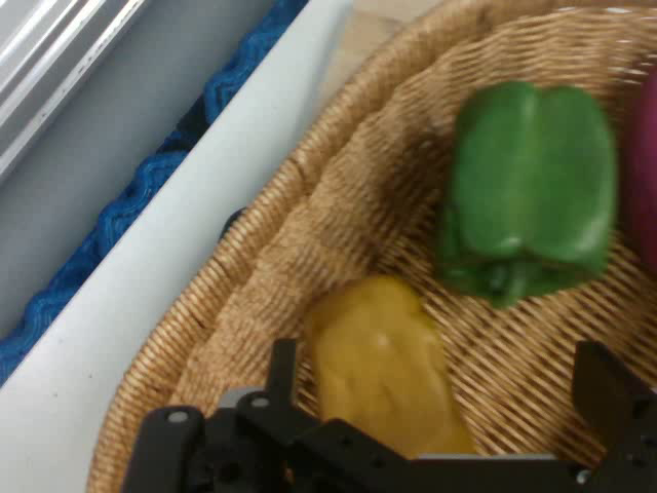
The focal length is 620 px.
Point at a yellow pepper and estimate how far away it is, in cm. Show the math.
Pixel: (381, 361)
Opposite edges: (316, 400), (446, 357)
Size in pixels = sqrt((446 - 316)**2 + (400 - 357)**2) = 137 px
Physical size ~ 5.1 cm
Depth = focal length * physical size / size in pixels = 620 * 5.1 / 137 = 23.1 cm
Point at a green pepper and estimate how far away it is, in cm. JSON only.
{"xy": [529, 190], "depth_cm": 22.4}
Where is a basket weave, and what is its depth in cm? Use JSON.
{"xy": [307, 226], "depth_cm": 26.0}
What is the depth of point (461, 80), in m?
0.265
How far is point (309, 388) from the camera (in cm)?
27.0
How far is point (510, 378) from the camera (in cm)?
27.4
